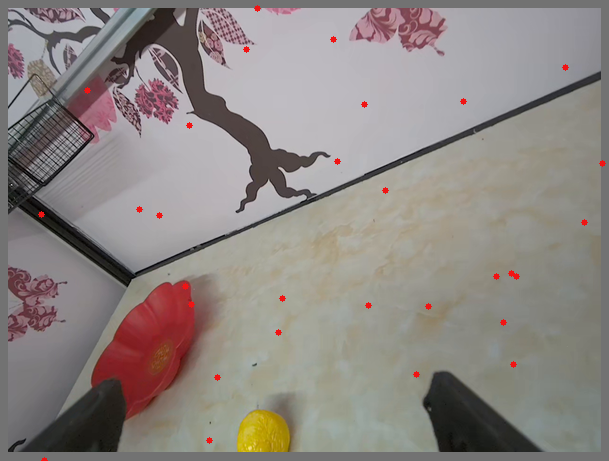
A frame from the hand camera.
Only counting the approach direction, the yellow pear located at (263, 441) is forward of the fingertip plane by 5 inches.
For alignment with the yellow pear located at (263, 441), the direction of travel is left.
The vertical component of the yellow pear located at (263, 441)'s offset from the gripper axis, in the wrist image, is 10 inches down.
